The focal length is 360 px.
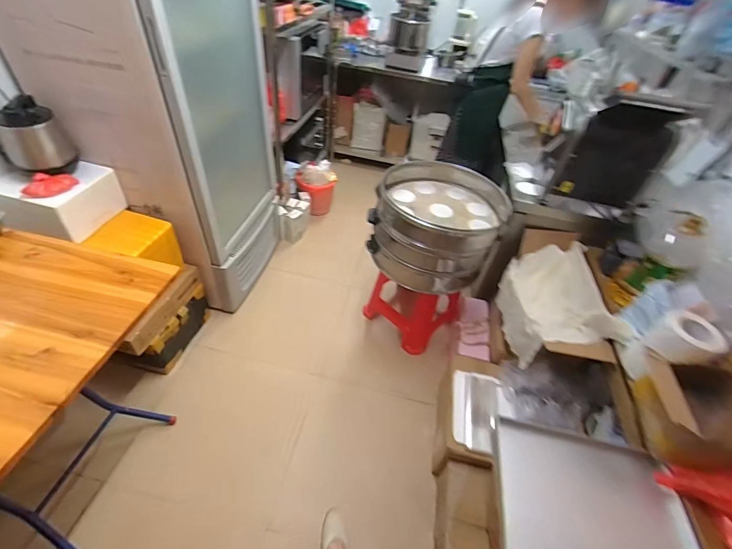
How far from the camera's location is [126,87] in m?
1.132

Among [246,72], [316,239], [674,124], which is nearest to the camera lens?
[674,124]

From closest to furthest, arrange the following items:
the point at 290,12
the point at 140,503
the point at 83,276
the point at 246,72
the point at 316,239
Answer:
the point at 83,276 < the point at 140,503 < the point at 246,72 < the point at 290,12 < the point at 316,239

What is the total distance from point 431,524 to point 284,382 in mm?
815

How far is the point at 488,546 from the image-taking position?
3.674 ft

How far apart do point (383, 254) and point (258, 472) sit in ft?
3.233

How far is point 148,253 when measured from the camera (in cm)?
135.5

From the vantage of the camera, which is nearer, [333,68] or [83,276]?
[83,276]

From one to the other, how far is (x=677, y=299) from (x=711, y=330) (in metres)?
0.221

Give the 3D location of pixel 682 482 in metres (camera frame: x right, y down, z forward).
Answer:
(0.720, 0.473, 0.812)

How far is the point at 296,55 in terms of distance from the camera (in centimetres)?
197.8

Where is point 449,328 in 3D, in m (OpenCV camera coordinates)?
(0.477, 0.307, 2.031)

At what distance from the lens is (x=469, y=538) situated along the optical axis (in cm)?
114.9

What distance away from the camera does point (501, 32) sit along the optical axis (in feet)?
5.636

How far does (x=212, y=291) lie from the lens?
69.82 inches

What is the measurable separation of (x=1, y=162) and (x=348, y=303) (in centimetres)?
149.4

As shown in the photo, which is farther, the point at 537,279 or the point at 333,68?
the point at 333,68

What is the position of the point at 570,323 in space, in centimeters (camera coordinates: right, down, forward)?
(73.4, 17.6, 128.0)

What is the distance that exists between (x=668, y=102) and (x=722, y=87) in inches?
13.56

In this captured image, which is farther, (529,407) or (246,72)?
(246,72)

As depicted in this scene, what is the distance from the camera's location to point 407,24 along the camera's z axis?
94.29 inches

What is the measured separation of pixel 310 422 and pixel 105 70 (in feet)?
4.815

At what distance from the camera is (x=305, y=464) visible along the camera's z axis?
1.407 meters
